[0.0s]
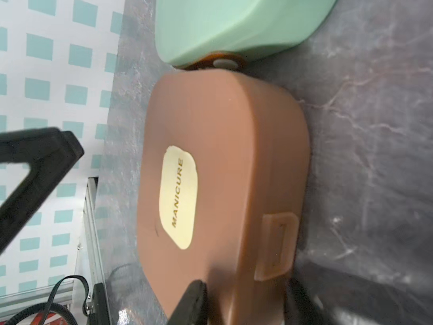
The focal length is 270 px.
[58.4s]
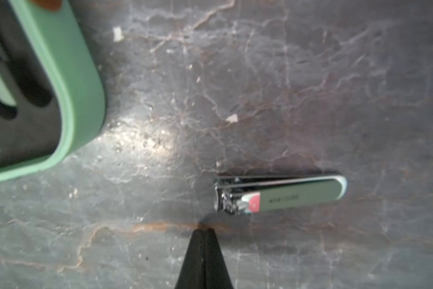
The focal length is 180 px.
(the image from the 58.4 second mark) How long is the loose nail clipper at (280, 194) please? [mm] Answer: 59 mm
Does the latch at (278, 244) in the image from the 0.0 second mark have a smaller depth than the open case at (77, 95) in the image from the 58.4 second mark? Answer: no
